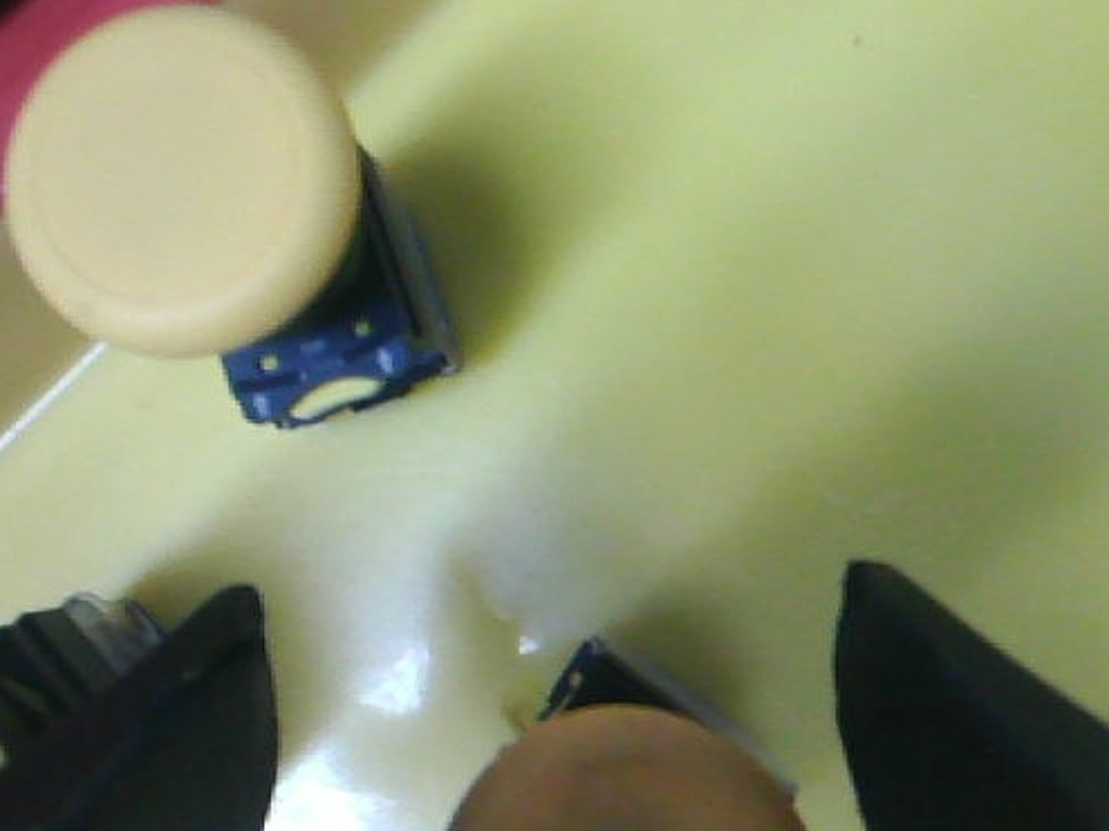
(1) Seen in the photo, is the yellow tray near <832, 173> positioned left or right of the yellow button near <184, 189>?
Solution: Right
(2) Would the gripper, opening to 2 centimetres, be wide enough for the yellow button? True or false?
Solution: False
(3) Is the yellow tray near <832, 173> farther from the camera than the yellow button? Answer farther if so, closer if not.
Solution: Farther
